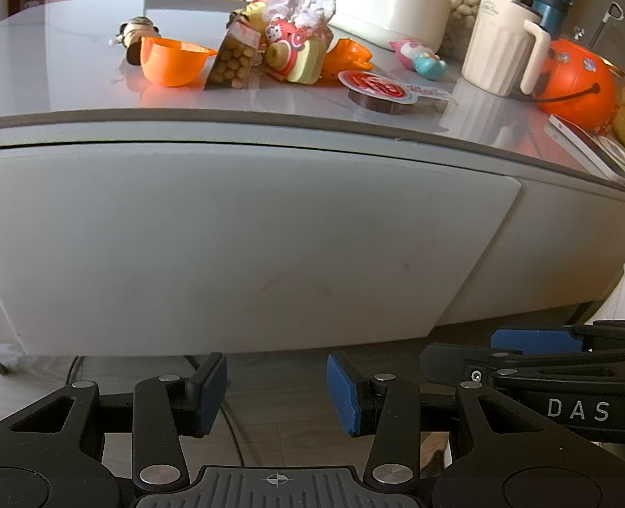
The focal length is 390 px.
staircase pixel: can't see any staircase
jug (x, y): column 504, row 49
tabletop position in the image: column 64, row 75
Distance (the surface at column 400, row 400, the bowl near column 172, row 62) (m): 0.220
